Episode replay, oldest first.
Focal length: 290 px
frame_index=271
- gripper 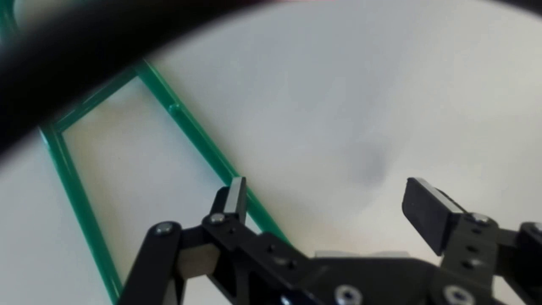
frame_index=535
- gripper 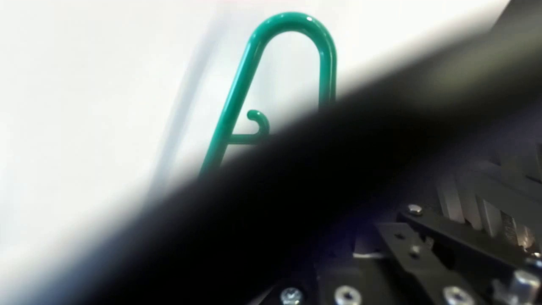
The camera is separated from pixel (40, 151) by two hundred eighteen millimetres.
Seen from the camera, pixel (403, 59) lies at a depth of one hundred seventy-eight millimetres.
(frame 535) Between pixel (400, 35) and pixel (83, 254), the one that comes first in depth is pixel (400, 35).
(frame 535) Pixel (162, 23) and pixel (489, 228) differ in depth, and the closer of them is pixel (162, 23).
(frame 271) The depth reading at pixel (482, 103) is one hundred sixty-one millimetres.
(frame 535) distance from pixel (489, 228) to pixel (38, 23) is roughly one thousand one hundred nineteen millimetres
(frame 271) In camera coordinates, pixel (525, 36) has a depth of one hundred fifty-five millimetres.
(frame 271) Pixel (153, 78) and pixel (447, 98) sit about one hundred fifty-seven millimetres from each other.
